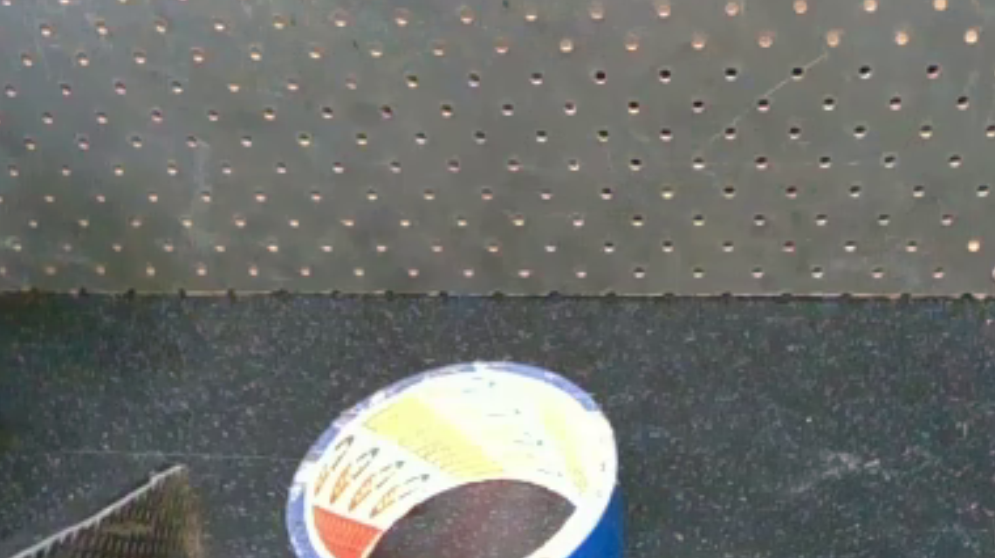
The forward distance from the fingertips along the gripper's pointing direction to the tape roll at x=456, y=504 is 13.7 cm.
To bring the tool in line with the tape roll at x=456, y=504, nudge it left.
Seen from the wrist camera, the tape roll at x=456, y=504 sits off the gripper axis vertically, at 15.4 cm down.
